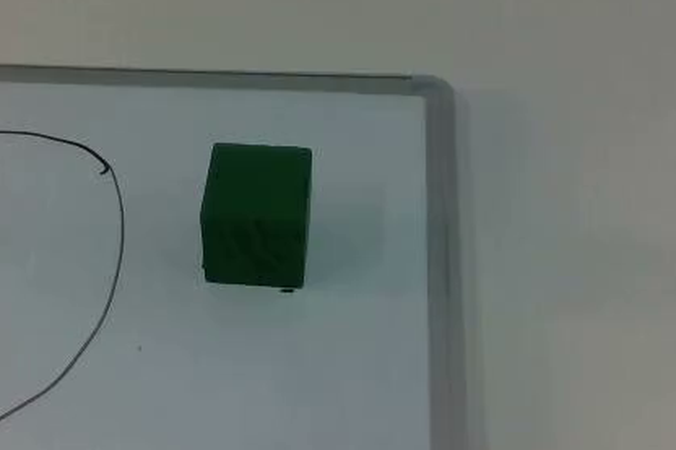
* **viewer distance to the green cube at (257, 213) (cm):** 45.1
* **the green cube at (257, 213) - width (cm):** 5.0
